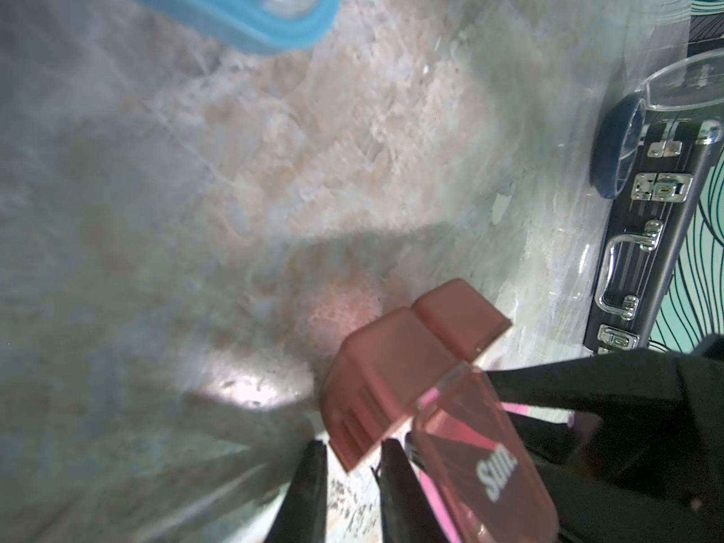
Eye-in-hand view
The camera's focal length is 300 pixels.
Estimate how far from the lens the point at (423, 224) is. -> Roughly 110 mm
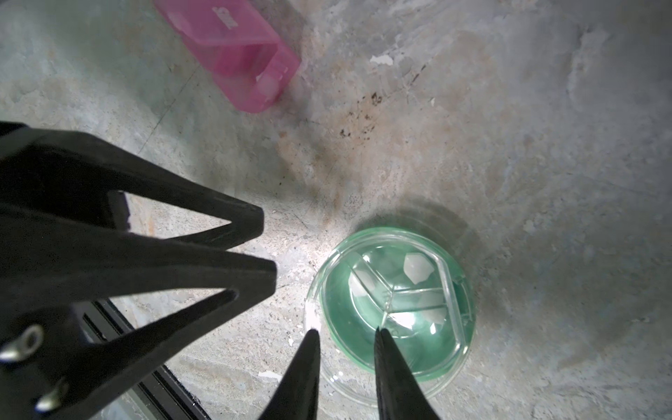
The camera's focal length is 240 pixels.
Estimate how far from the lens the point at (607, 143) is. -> Roughly 95 mm
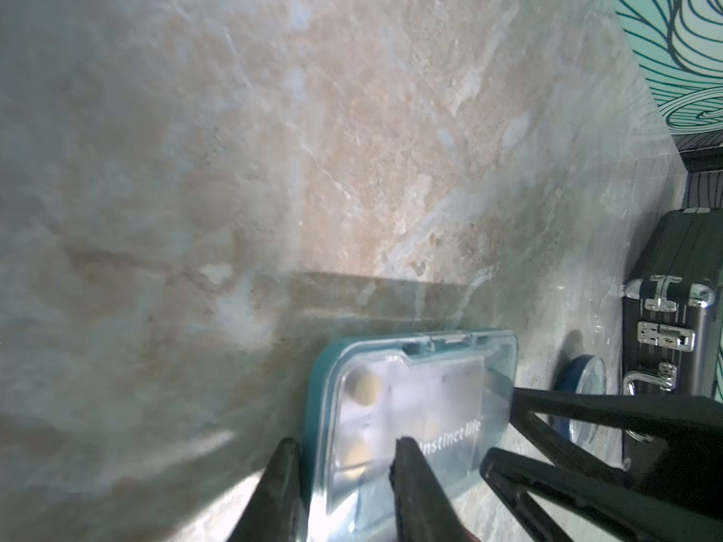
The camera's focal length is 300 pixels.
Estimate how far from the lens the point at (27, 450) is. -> Roughly 59 mm
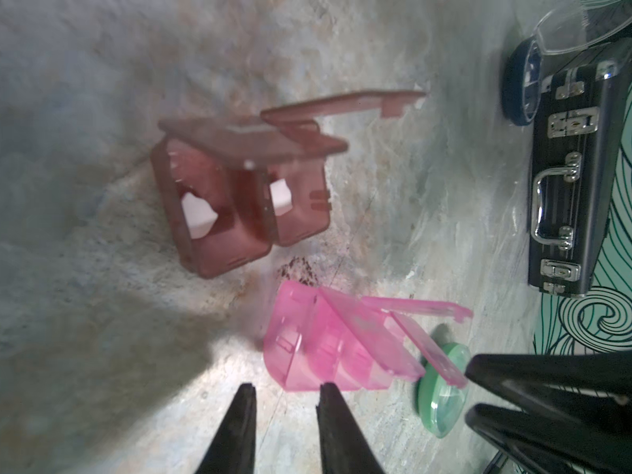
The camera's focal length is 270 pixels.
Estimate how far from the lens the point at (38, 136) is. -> Roughly 62 mm
